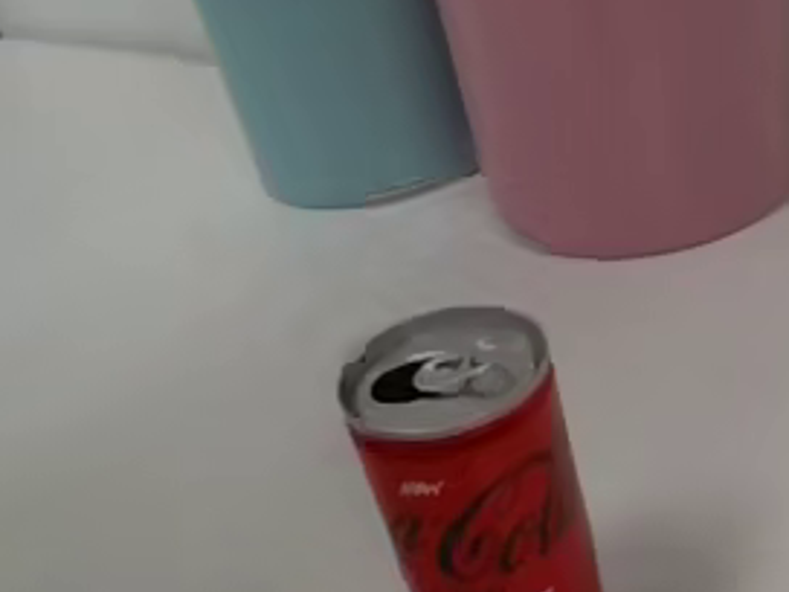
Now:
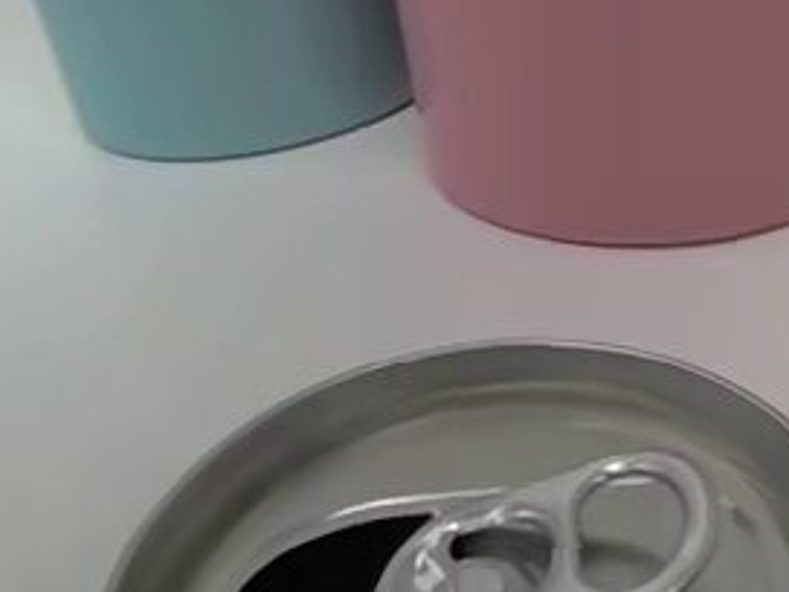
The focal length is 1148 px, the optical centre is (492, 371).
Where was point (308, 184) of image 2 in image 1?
[411, 222]
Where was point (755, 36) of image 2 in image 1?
[670, 131]
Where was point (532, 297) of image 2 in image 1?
[544, 291]
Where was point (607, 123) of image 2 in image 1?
[586, 184]
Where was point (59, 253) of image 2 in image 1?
[256, 272]
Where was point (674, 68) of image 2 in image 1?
[622, 151]
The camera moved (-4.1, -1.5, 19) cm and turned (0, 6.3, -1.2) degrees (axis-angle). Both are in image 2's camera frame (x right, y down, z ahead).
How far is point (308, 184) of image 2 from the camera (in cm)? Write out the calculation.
In image 1: (411, 222)
Lens distortion: small
Without the rotation = (411, 222) rotated by (0, -6.3, 1.2) degrees = (286, 217)
Parallax in y = 217 − 184 = 33 px
Pixels from centre = 217 − 371 = -154 px
Depth = (focal length × move down − pixels from centre × move ahead) ÷ parallax = (1148 × (-1.5) − (-154) × 19) ÷ 33 = (-1722 − (-2926)) ÷ 33 = 1204 ÷ 33 = 36.5 cm
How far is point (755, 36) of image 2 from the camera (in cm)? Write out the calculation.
In image 1: (670, 131)
Lens distortion: small
Without the rotation = (670, 131) rotated by (0, -6.3, 1.2) degrees = (547, 136)
Parallax in x = 547 − 755 = -208 px
Pixels from centre = 547 − 492 = 55 px
Depth = (focal length × move right − pixels from centre × move ahead) ÷ parallax = (1148 × (-4.1) − 55 × 19) ÷ (-208) = (-4706.8 − 1045) ÷ (-208) = -5751.8 ÷ (-208) = 27.7 cm
